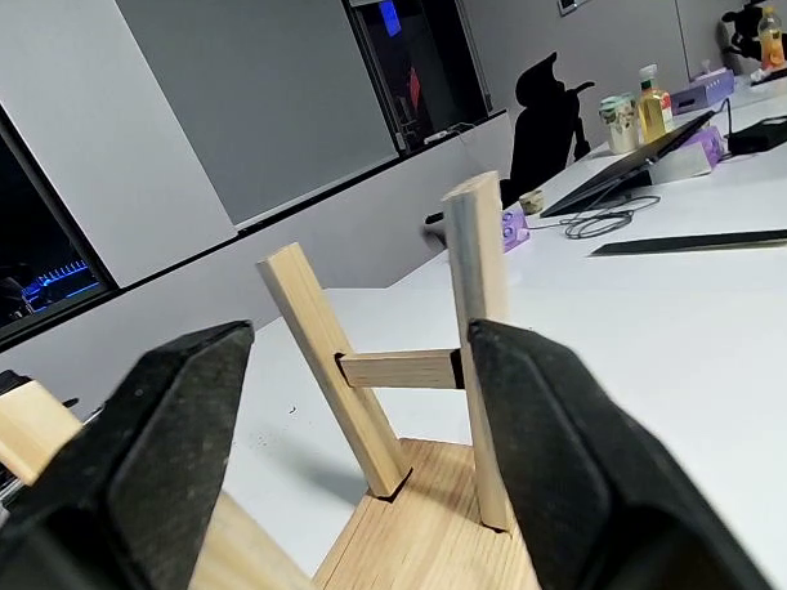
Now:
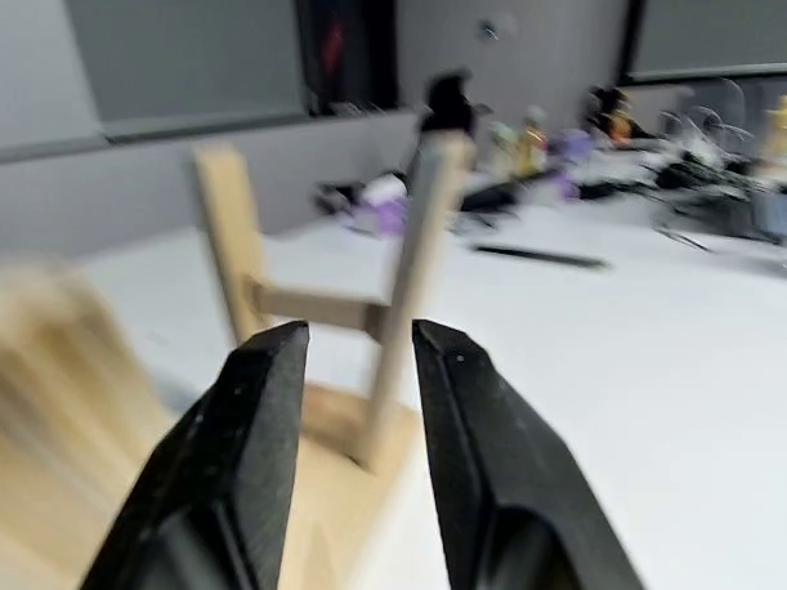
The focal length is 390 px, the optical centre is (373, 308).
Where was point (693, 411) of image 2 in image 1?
out of view
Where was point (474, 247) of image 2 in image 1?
[600, 249]
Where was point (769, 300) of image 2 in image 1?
out of view
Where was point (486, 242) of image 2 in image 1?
[616, 239]
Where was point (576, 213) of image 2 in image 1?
[736, 173]
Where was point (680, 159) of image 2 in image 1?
out of view
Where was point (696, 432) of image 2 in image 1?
out of view
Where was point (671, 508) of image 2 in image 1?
out of view
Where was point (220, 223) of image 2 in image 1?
[292, 314]
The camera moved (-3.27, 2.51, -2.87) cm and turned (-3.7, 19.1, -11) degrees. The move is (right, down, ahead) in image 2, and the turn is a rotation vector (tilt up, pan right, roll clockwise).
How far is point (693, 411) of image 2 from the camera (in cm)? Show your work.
Same point in image 1: out of view, so can't triangulate
Depth by eye ≈ 31.2 cm
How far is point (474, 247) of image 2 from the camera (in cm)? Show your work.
Same point in image 1: (600, 249)
Lens distortion: small
With the camera's turn undone = (600, 249) rotated by (3.7, -19.1, 11) degrees = (459, 260)
Shift in x = 459 − 474 = -15 px
Pixels from centre = 459 − 373 = 86 px
Depth = (focal length × move right − pixels from centre × move ahead) / shift = (390 × (-3.27) − 86 × (-2.87)) / (-15) = (-1275.3 − (-246.82)) / (-15) = -1028.48 / (-15) = 68.6 cm
